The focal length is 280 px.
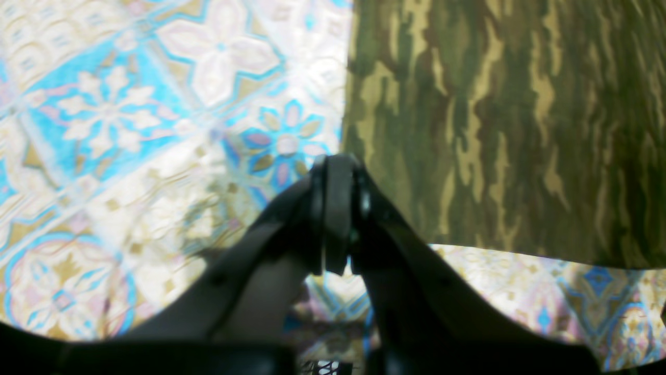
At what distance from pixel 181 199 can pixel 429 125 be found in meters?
0.222

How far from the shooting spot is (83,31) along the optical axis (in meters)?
0.224

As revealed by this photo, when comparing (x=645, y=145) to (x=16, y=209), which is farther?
(x=645, y=145)

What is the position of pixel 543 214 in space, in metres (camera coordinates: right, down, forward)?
(0.199, 0.024, 0.272)

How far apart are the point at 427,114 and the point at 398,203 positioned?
8.9cm

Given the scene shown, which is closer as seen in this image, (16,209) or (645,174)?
(16,209)

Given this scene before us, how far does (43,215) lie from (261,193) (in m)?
0.158

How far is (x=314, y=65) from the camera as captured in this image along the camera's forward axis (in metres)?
0.249

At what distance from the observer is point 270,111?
9.43 inches

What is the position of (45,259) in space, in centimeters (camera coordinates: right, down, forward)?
(-21.4, 5.0, 20.2)

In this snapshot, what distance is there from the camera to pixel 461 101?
0.271 m

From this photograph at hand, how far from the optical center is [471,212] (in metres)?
0.261

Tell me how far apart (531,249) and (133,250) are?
34.2 cm

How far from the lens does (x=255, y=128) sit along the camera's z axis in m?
0.236

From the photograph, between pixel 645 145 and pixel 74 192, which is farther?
pixel 645 145

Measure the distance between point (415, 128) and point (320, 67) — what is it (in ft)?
0.334

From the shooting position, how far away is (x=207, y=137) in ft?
0.753

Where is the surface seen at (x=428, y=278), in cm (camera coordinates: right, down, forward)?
(2.0, 2.0, 6.4)

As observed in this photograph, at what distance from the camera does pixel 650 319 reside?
0.277m

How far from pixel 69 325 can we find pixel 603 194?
18.95 inches

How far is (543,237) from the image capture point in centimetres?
27.0
